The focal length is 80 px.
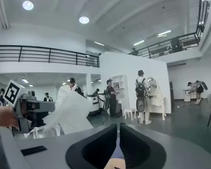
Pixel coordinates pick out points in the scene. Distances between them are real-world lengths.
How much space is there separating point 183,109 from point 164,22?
6194 mm

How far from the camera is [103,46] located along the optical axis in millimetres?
6952

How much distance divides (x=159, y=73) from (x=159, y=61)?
0.472 metres

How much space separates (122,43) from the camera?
22.808ft

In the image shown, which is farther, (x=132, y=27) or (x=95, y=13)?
(x=132, y=27)

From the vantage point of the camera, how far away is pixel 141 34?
5.957 metres

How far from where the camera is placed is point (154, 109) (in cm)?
279.0

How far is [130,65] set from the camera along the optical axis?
11.611ft

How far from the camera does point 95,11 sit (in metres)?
4.057

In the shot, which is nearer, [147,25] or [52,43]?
[52,43]

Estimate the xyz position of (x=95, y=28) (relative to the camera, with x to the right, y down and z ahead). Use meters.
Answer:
(-0.877, -4.268, 5.449)

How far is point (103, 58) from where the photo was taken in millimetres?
4920

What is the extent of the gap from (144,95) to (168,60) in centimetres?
282.7

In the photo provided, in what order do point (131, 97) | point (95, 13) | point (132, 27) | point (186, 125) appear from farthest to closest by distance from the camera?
1. point (132, 27)
2. point (95, 13)
3. point (131, 97)
4. point (186, 125)

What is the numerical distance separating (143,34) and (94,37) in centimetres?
434.2

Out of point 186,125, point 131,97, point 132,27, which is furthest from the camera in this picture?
point 132,27

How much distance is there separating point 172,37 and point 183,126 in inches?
287.30

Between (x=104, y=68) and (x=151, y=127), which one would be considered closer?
(x=151, y=127)

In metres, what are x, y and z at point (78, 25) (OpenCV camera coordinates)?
(-1.961, -3.998, 4.723)

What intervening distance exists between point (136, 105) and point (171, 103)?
2.526 metres

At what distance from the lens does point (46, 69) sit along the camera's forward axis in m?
3.510

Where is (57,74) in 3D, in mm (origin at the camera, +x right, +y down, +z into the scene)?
(-2690, -533, 4240)

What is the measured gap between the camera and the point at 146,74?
3.013 meters
